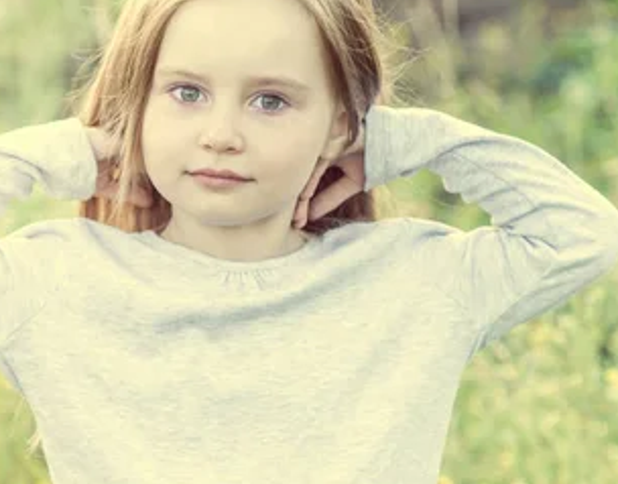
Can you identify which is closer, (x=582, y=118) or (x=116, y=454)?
(x=116, y=454)

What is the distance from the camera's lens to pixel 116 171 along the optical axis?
7.36 ft

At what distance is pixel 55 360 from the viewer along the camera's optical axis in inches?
81.5

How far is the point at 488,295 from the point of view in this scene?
7.20 ft

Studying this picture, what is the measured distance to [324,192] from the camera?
7.54ft

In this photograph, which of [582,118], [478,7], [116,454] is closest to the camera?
[116,454]

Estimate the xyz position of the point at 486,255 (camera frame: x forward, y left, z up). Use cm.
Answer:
(221, -22, -2)

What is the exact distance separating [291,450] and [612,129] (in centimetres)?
302

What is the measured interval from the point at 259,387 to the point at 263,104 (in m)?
0.33

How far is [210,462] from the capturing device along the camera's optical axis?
2051 millimetres

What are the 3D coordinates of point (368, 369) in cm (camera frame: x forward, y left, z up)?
(211, -7, -15)

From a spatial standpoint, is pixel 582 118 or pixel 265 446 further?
pixel 582 118

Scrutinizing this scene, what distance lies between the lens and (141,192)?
87.8 inches

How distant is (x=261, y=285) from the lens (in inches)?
83.6

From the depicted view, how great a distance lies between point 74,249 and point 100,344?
127 millimetres

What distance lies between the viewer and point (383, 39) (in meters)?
2.26

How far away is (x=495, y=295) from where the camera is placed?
7.20 feet

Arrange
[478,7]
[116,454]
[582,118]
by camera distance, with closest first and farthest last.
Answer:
[116,454]
[582,118]
[478,7]

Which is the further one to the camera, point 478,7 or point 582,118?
point 478,7

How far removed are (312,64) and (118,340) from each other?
39cm

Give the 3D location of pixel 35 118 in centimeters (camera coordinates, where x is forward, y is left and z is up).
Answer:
(450, 68, 31)

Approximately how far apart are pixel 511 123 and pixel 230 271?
2776mm

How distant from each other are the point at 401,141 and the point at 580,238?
25 cm
